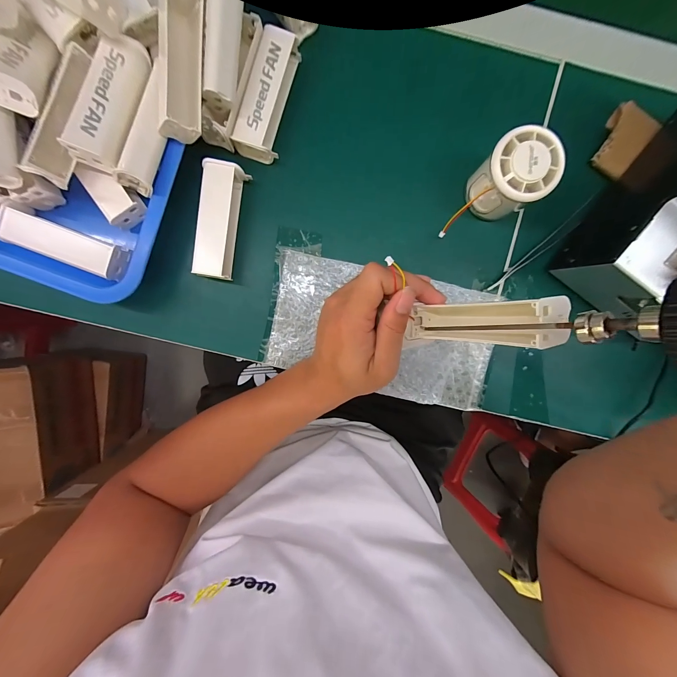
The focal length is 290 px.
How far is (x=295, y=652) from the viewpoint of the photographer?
162 mm

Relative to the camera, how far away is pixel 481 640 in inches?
7.47

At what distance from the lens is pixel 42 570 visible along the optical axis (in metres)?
0.211

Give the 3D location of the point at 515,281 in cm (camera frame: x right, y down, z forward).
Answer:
(18.0, -5.8, 29.8)

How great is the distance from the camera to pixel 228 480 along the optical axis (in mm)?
279

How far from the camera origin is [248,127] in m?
0.260

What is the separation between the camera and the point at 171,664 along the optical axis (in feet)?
0.490

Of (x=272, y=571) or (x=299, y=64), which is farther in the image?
(x=299, y=64)

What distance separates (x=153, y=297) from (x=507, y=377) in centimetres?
36.1

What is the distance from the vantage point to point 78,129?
0.223m

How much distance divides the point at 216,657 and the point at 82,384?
918 millimetres

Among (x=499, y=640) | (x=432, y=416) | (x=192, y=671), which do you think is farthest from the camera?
(x=432, y=416)

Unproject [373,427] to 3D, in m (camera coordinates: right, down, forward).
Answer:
(0.052, 0.131, 0.429)

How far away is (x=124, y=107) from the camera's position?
237 millimetres

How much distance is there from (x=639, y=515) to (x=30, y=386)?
1033 millimetres

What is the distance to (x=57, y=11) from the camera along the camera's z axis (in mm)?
222

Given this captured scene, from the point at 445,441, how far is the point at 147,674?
0.425m

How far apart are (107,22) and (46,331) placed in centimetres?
98.1

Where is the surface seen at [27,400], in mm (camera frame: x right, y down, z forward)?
(-727, 145, 686)

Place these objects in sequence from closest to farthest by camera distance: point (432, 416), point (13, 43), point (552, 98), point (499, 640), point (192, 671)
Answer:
point (192, 671), point (499, 640), point (13, 43), point (552, 98), point (432, 416)

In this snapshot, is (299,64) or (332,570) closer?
(332,570)

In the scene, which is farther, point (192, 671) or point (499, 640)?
point (499, 640)
